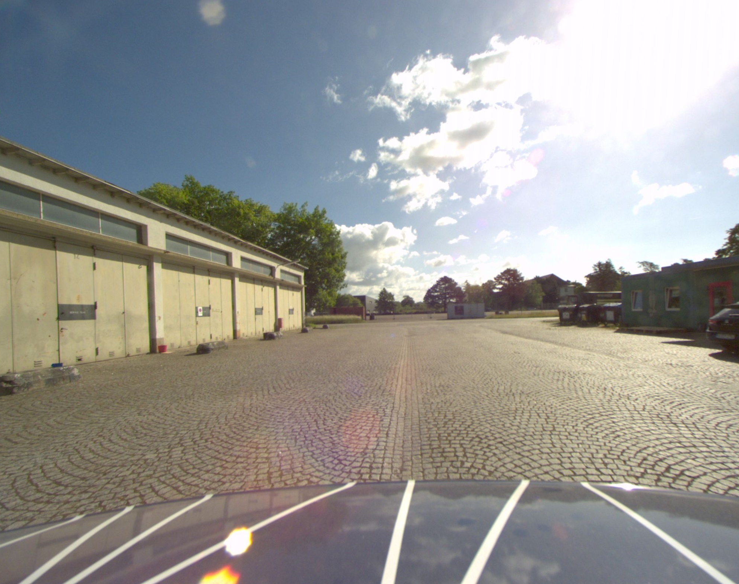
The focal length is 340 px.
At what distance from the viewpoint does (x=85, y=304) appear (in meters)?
11.4

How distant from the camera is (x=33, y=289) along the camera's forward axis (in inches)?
396

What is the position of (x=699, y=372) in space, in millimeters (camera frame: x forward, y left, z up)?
(6532, -7388, -1782)

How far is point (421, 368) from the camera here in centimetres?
903

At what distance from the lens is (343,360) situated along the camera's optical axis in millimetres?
11232

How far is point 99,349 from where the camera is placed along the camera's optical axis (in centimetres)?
1175

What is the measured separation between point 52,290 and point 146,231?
3988 mm

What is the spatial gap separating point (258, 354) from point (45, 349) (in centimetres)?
566

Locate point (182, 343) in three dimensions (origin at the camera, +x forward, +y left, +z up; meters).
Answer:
(15.50, 7.82, -2.26)

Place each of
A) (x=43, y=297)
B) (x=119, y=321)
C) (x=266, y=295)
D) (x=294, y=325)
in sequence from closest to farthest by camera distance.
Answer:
(x=43, y=297) < (x=119, y=321) < (x=266, y=295) < (x=294, y=325)

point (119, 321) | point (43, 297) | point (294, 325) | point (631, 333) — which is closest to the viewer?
point (43, 297)

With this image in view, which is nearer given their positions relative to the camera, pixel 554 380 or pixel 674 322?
pixel 554 380

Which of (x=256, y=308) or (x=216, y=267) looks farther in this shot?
(x=256, y=308)

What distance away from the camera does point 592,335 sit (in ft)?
48.9

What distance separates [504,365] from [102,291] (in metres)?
12.7

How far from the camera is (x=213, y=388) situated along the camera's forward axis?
7.62 meters

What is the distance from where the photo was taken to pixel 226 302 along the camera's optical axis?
19132mm

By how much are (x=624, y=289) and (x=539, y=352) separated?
12.3 m

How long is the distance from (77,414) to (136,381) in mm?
2837

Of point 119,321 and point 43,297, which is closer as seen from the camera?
point 43,297

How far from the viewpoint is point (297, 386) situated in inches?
298

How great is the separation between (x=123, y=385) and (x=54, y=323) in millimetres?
3890

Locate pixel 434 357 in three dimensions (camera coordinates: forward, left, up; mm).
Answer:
(11058, -2278, -2201)
